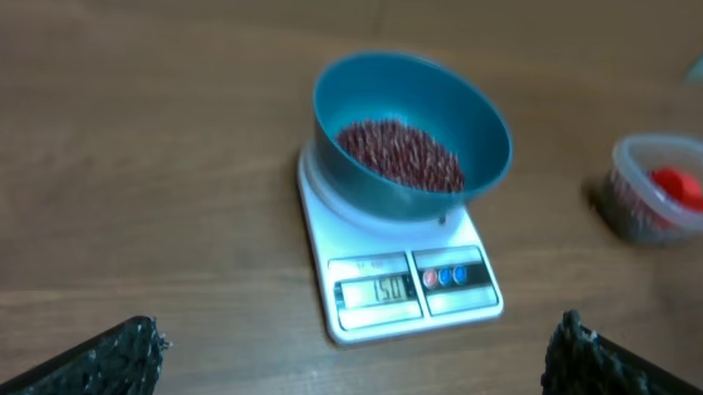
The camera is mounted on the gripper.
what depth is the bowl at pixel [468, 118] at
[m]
Around 0.382 meters.
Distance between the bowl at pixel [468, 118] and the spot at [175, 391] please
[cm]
Around 32.0 centimeters.
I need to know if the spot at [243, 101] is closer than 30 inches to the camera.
Yes.
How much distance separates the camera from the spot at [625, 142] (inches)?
Around 17.4 inches.
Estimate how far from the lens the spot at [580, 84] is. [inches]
Around 26.3 inches.
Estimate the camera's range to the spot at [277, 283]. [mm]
Around 320 millimeters.
